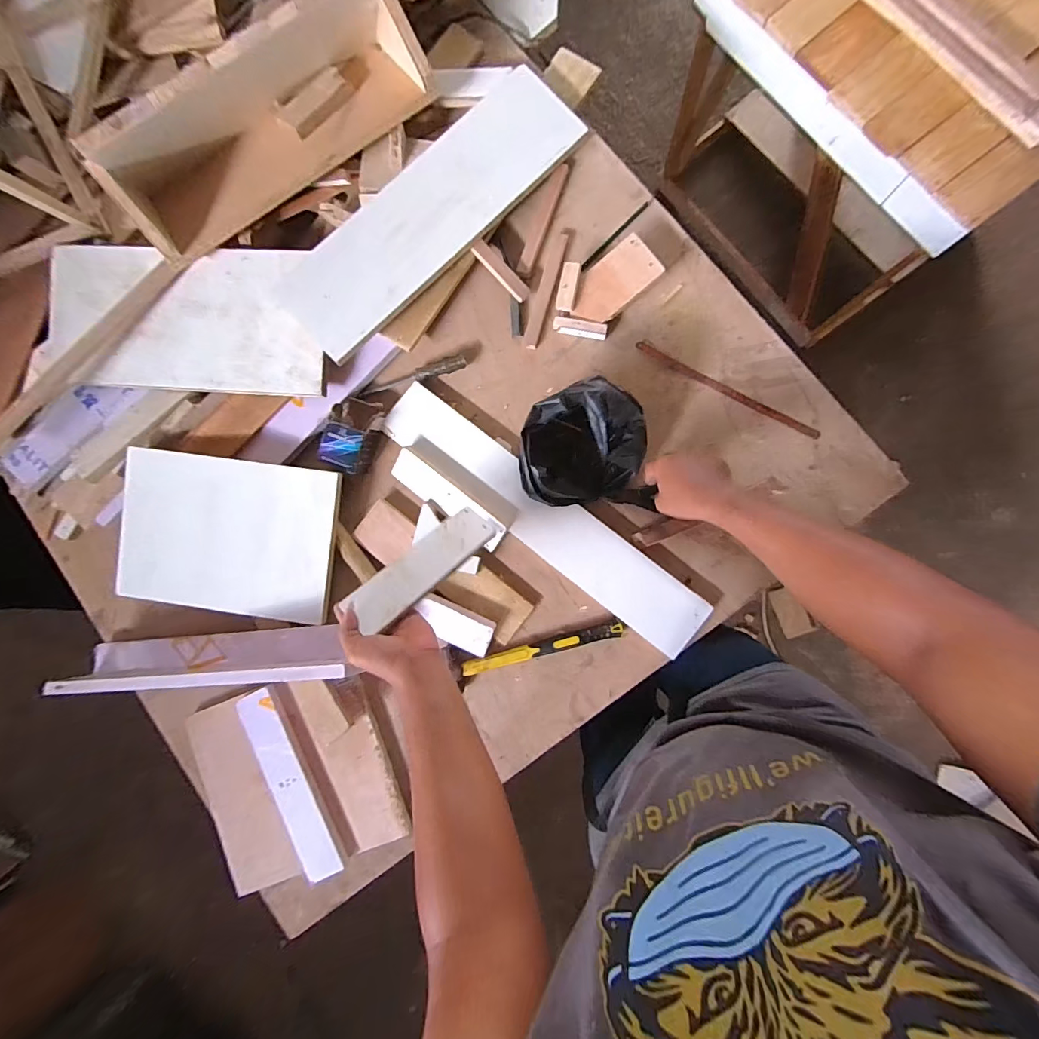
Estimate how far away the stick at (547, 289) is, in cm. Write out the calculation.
Endpoints: (563, 228), (526, 348)
Real span: about 21.1 cm
Apparent span = sqrt((563 - 526)^2 + (348 - 228)^2) = 126 px
Focal length: about 440 px
Depth = focal length * real span / apparent span = 440 * 21.1 / 126 = 73.7 cm
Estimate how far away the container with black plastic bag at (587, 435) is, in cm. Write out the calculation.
Endpoints: (520, 443), (647, 443)
Real span: about 18.6 cm
Apparent span = 647 - 520 = 127 px
Depth = focal length * real span / apparent span = 440 * 18.6 / 127 = 64.4 cm
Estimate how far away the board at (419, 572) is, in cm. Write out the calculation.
Endpoints: (356, 628), (491, 520)
Real span: about 22.4 cm
Apparent span = sqrt((491 - 356)^2 + (628 - 520)^2) = 173 px
Depth = focal length * real span / apparent span = 440 * 22.4 / 173 = 57.0 cm
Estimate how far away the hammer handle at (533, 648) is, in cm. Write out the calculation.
Endpoints: (460, 671), (625, 626)
Real span: about 26.8 cm
Apparent span = sqrt((625 - 460)^2 + (671 - 626)^2) = 171 px
Depth = focal length * real span / apparent span = 440 * 26.8 / 171 = 69.0 cm
